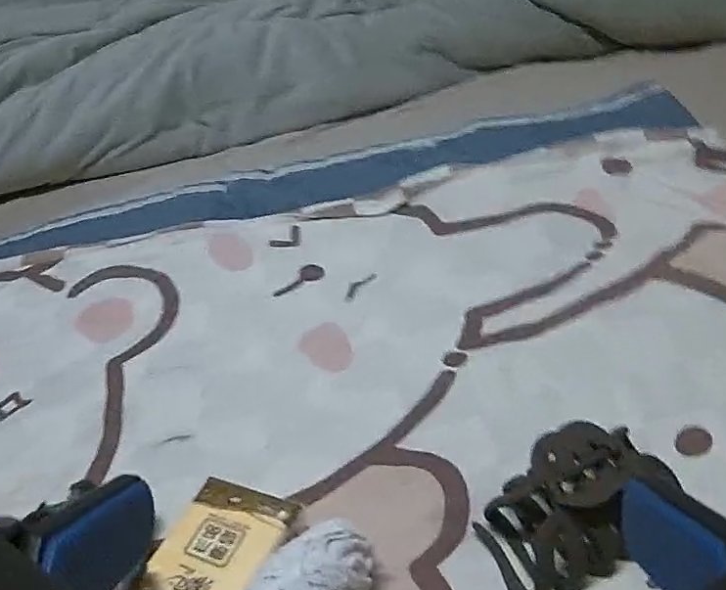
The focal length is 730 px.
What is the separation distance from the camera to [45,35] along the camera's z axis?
75.8 cm

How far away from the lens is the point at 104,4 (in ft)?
2.605

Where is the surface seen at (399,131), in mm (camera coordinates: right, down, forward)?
(33, -150, 661)

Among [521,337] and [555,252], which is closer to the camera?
[521,337]

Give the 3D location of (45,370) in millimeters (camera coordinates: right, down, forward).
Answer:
(-216, 51, 463)

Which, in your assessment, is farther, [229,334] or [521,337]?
[229,334]

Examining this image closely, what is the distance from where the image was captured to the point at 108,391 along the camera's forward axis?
43.7 cm

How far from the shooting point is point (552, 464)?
11.69 inches

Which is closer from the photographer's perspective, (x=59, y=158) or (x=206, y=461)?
(x=206, y=461)

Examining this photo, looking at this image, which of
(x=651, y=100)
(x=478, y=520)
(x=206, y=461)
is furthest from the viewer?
(x=651, y=100)

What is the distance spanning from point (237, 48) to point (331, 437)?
463mm

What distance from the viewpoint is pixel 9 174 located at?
27.14 inches

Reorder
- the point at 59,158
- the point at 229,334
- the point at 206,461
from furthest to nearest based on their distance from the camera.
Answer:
the point at 59,158
the point at 229,334
the point at 206,461

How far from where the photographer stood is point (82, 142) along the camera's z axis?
68.8 cm

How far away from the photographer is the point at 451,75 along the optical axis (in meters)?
0.719

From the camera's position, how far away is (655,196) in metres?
0.485

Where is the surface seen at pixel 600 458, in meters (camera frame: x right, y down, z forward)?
(0.100, 0.069, 0.292)

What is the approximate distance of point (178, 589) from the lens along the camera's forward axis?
0.976 ft

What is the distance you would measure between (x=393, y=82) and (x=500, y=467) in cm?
46.6

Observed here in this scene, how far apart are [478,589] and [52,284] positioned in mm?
392

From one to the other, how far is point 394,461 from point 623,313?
162 millimetres

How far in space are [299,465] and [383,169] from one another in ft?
0.959

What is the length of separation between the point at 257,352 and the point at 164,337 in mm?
70
